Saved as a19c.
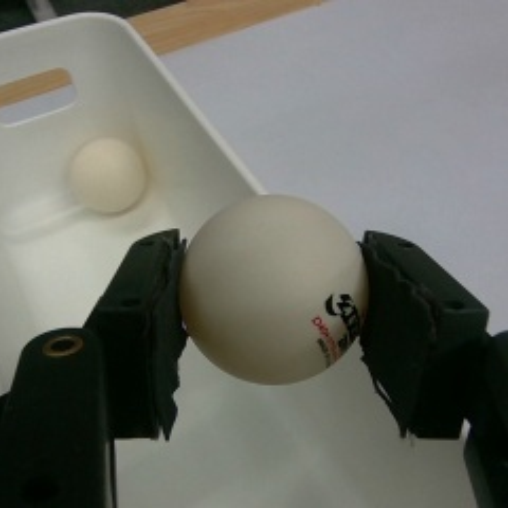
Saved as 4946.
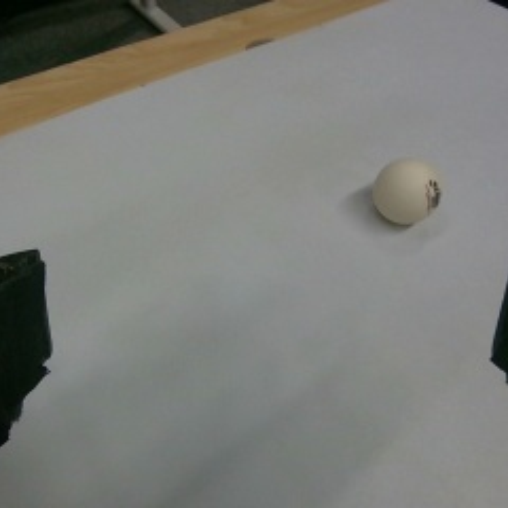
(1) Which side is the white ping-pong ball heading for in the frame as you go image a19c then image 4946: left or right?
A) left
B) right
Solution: B)
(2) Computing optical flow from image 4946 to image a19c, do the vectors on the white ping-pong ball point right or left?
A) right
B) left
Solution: B)
